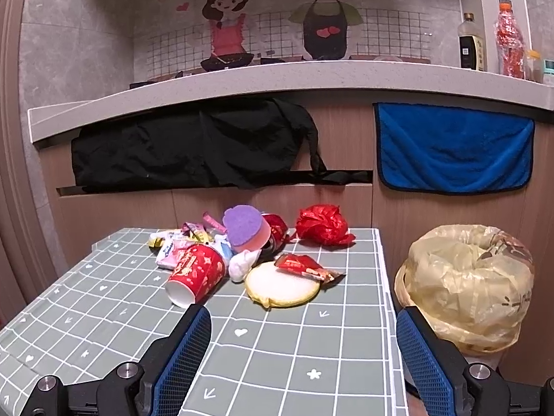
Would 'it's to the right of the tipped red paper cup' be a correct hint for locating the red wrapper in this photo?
yes
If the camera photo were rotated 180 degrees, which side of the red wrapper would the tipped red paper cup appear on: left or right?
right
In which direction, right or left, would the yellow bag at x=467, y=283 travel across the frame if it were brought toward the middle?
left
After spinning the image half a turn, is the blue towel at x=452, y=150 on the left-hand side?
yes
